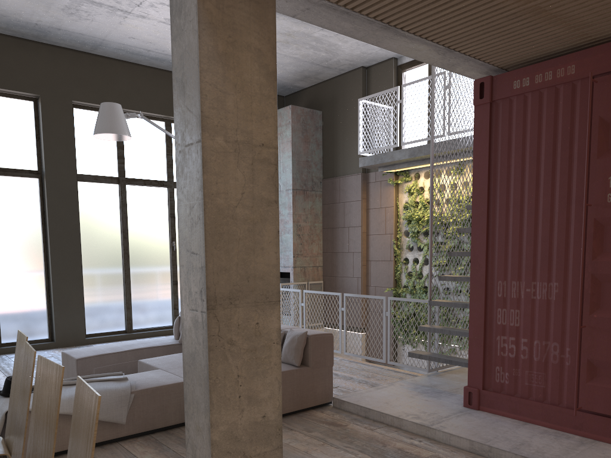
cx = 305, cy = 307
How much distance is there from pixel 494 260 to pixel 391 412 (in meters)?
1.72

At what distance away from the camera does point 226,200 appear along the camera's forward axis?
302 centimetres

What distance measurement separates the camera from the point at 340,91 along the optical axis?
10.4 meters

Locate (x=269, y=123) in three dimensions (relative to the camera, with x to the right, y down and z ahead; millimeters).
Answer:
(-219, -1115, 3167)

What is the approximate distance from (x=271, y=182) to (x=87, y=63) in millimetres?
7745

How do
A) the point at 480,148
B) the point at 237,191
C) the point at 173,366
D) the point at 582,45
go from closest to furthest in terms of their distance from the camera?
the point at 237,191 → the point at 582,45 → the point at 480,148 → the point at 173,366

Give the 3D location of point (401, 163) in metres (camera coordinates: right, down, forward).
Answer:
(1.60, -2.41, 8.74)

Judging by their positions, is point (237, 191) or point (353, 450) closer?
point (237, 191)

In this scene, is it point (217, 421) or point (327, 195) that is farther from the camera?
point (327, 195)

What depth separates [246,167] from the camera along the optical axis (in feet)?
10.1

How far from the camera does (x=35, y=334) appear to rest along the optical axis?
911cm

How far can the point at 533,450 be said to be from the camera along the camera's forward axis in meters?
4.03

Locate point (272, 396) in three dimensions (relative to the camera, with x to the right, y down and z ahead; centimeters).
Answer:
(-21, 57, 334)

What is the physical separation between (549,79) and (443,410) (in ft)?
9.99

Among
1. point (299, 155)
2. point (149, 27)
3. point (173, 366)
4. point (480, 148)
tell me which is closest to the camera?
point (480, 148)

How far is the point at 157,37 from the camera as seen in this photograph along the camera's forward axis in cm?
852

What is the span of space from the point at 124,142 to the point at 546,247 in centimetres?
809

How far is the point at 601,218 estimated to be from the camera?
13.3 feet

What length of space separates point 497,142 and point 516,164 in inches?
11.4

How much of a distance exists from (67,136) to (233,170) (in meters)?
7.33

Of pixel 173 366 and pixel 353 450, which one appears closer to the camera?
pixel 353 450

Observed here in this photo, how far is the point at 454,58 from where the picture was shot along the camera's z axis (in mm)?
4424

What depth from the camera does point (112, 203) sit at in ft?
32.0
